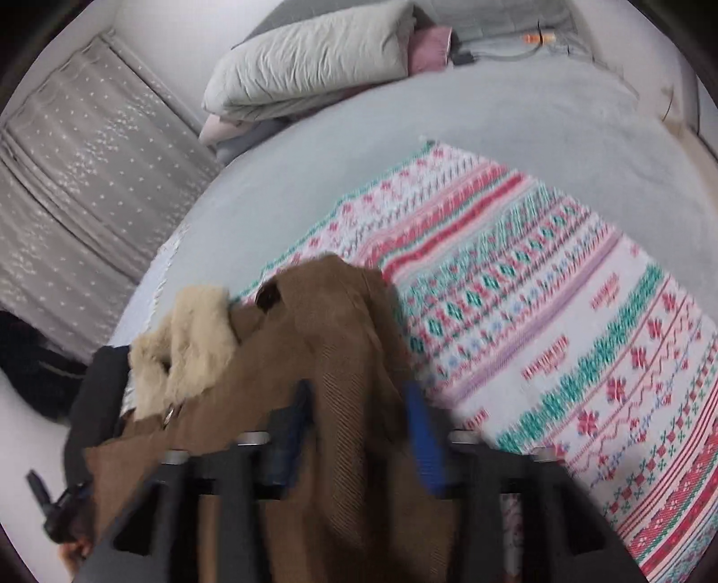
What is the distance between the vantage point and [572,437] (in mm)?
113

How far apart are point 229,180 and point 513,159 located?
0.992 metres

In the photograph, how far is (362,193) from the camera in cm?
33.4

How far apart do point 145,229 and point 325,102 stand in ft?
6.172

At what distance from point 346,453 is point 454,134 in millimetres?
387

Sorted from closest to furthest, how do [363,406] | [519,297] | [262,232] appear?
[363,406] → [519,297] → [262,232]

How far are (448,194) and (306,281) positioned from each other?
0.175m

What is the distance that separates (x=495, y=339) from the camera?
0.562 feet

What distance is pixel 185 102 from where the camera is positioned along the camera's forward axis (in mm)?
1534

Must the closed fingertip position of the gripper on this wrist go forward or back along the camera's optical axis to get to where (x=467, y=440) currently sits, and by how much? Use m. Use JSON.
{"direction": "back", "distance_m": 0.053}

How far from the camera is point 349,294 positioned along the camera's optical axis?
0.176 m

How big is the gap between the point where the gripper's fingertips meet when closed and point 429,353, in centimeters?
8.1

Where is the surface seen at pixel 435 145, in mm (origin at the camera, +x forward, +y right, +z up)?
(315, 106, 216)

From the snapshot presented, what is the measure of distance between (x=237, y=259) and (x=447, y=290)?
37.1 centimetres

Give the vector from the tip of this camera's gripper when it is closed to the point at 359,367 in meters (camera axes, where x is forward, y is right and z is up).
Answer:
(0.003, 0.000, 0.007)

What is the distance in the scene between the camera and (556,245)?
17.5cm

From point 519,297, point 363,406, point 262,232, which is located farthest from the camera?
point 262,232

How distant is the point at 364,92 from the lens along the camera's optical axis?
0.705m

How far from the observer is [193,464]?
2.50 inches

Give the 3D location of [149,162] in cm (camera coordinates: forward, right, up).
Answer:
(161.9, -178.4, 123.2)

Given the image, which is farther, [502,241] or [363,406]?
[502,241]

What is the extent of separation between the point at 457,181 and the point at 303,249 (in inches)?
7.84

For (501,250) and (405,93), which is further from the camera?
(405,93)

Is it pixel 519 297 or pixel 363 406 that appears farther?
pixel 519 297

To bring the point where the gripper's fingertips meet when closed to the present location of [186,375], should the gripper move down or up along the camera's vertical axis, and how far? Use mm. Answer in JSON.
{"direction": "down", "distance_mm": 40}

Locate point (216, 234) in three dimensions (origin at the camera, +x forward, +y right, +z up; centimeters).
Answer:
(59.6, -34.3, 17.4)

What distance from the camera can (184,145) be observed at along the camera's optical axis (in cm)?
180.7
